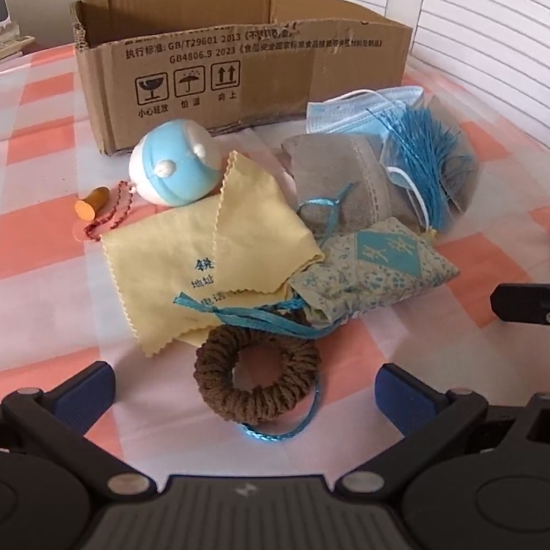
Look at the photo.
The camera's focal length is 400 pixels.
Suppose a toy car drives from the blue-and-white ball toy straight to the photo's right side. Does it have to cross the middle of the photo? yes
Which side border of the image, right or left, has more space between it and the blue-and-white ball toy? right
